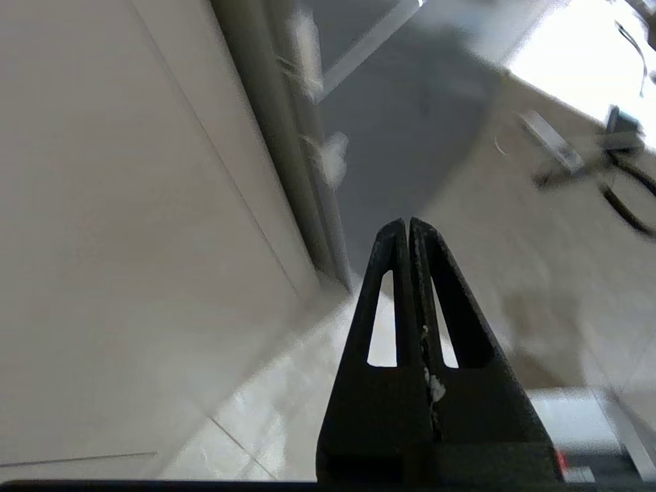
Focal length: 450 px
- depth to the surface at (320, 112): 49 centimeters
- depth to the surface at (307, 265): 96 centimeters
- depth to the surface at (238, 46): 44 centimeters
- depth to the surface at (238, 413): 109 centimeters
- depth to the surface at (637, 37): 144 centimeters
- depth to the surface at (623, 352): 105 centimeters
